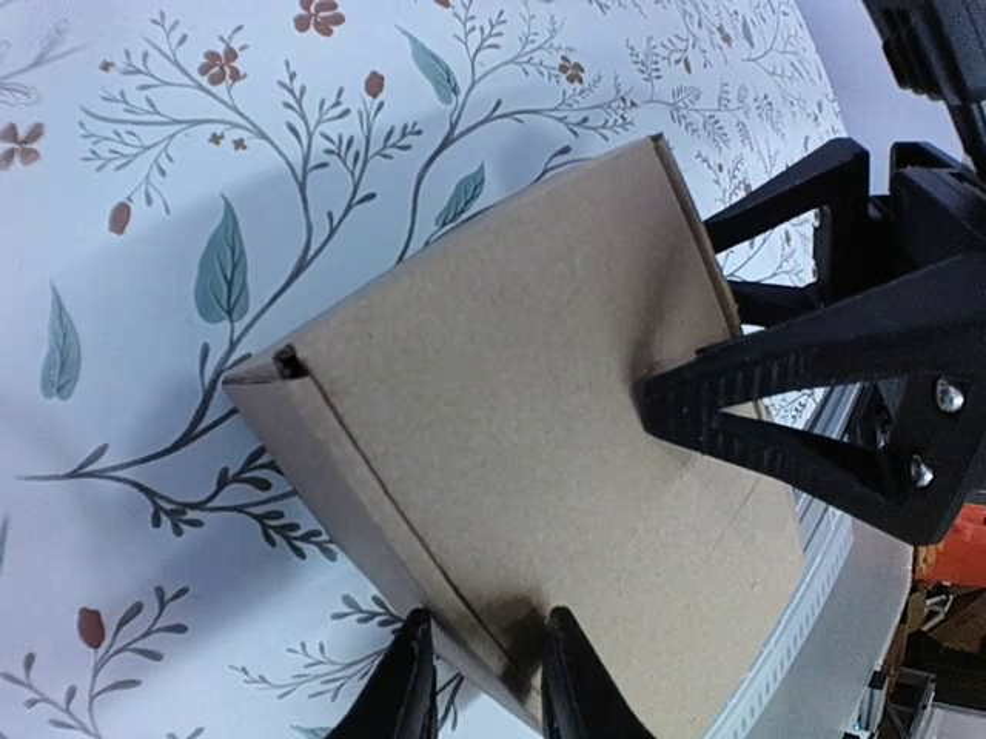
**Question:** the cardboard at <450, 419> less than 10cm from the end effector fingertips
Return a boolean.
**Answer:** True

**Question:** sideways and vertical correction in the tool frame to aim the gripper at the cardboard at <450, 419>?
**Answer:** Left: 0.7cm / up: 4.3cm

